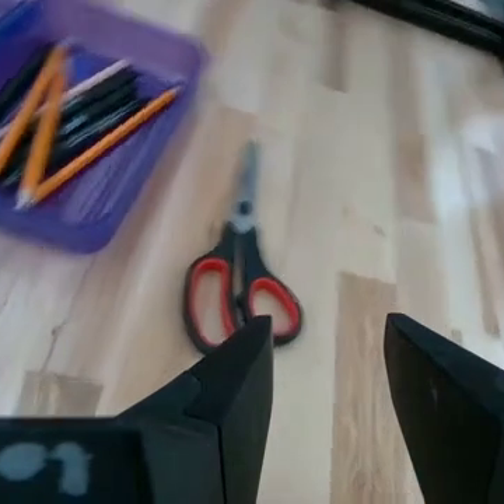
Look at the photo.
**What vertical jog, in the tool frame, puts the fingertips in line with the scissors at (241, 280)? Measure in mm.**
Go 62 millimeters down.

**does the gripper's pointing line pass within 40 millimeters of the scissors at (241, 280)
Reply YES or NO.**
NO

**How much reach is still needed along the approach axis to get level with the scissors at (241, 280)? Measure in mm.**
Roughly 179 millimeters ahead of the tips.

